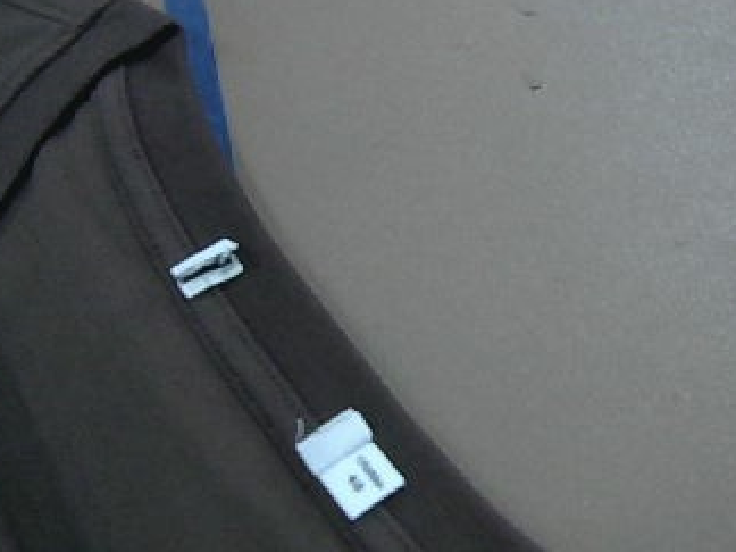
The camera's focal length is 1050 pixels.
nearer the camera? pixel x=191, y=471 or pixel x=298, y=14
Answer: Pixel x=191, y=471.
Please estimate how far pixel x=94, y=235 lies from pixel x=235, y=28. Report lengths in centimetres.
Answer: Approx. 6 centimetres.
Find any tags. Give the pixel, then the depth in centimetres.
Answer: x=348, y=466, 20 centimetres
